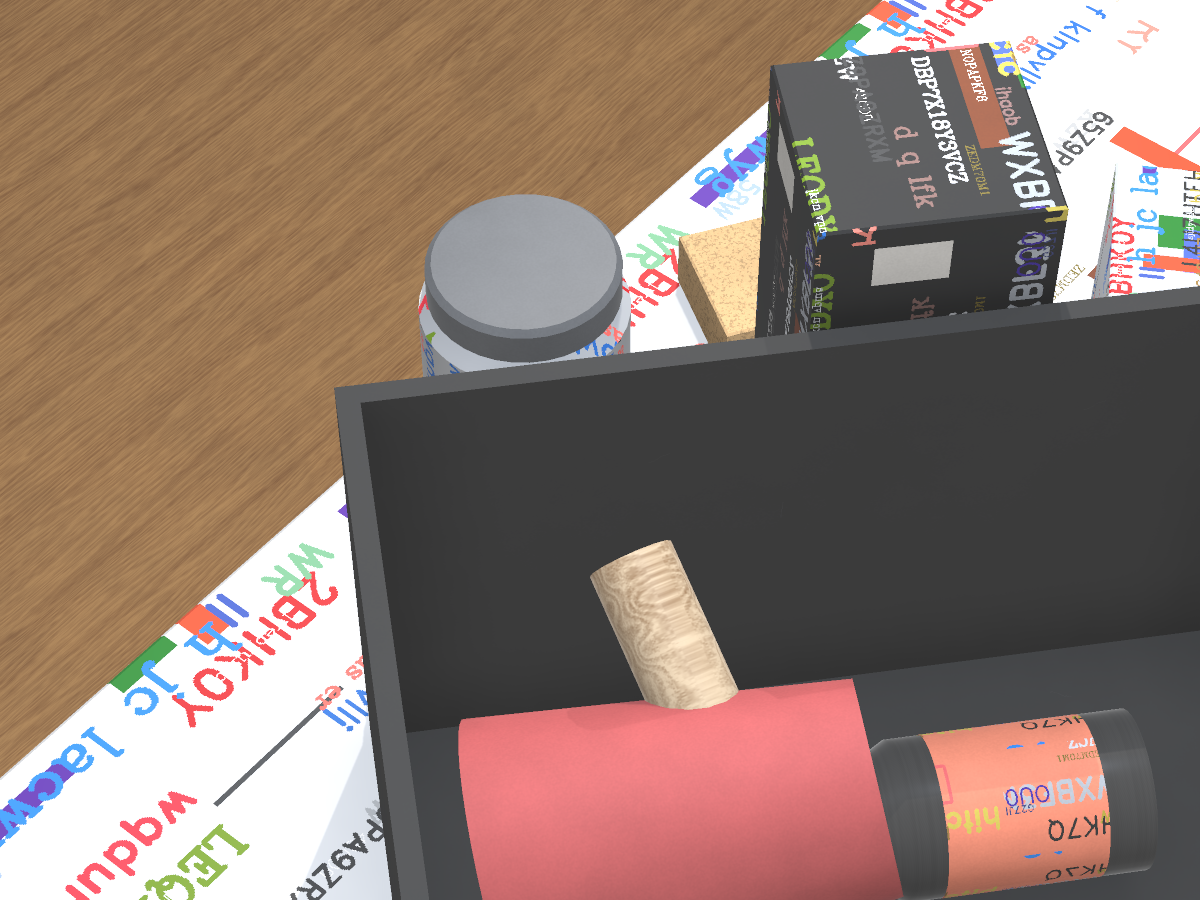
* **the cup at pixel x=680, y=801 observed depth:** 79.6 cm.
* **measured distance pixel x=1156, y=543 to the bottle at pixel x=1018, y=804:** 11.0 cm.
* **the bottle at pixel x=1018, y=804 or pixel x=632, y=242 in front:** The bottle at pixel x=1018, y=804.
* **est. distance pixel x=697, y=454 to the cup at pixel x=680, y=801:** 13.2 cm.
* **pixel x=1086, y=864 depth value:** 91.3 cm.
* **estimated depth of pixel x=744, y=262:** 108.5 cm.
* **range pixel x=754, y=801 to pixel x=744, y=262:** 33.2 cm.
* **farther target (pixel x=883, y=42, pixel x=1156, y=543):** Pixel x=883, y=42.
